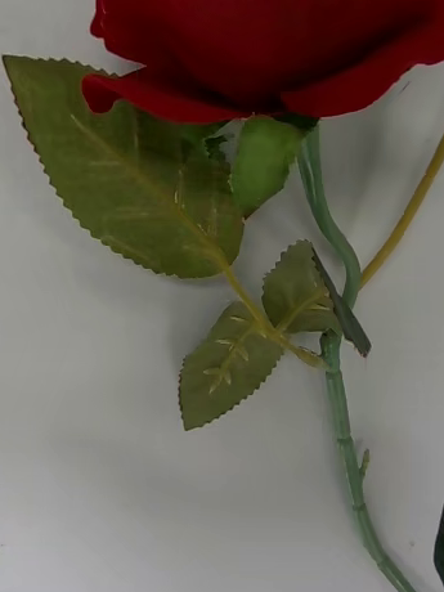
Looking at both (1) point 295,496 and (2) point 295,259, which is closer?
(2) point 295,259

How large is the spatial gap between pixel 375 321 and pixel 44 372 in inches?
4.45

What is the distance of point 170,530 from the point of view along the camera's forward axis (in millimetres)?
202

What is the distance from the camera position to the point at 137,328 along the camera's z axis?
0.168 meters

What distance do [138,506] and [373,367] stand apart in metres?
0.103

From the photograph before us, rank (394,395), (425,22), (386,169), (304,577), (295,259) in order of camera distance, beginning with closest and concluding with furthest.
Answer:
(425,22) → (295,259) → (386,169) → (394,395) → (304,577)

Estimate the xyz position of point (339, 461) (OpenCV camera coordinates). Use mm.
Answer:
(43, 61, 192)

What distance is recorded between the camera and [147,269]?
0.148m

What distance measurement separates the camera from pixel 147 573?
0.691 ft

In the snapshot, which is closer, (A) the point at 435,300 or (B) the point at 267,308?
(B) the point at 267,308

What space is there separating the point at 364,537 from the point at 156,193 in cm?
15.9

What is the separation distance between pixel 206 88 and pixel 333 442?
0.454 ft

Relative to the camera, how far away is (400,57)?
7.7 cm

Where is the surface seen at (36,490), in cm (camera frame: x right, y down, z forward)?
(-6.9, 7.3, 19.3)

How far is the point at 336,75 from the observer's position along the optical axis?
0.277 feet

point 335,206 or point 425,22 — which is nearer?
point 425,22

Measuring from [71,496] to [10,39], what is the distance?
158 millimetres

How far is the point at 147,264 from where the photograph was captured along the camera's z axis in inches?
5.73

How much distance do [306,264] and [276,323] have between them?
1.16 inches

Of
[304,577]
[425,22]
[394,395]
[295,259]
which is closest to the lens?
[425,22]

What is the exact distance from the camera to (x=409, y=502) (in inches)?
7.91

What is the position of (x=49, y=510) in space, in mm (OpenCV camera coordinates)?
(-66, 81, 197)

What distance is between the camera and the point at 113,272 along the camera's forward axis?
16.0cm
